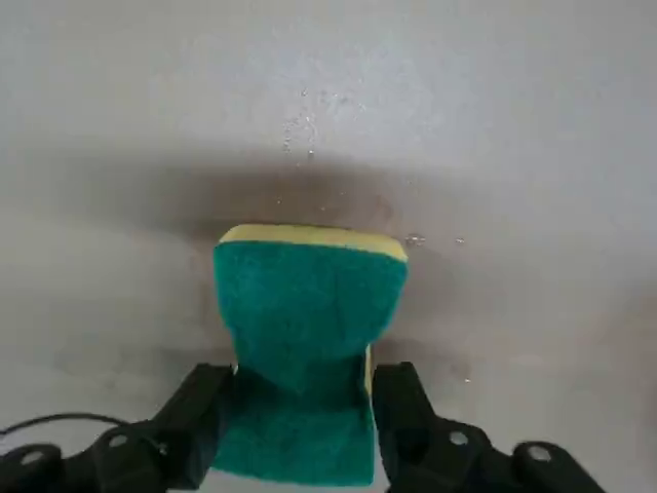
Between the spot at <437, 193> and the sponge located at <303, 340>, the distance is 8.1 cm.
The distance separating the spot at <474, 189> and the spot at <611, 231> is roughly 6.4 cm.
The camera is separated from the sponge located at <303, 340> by 13.9 cm.
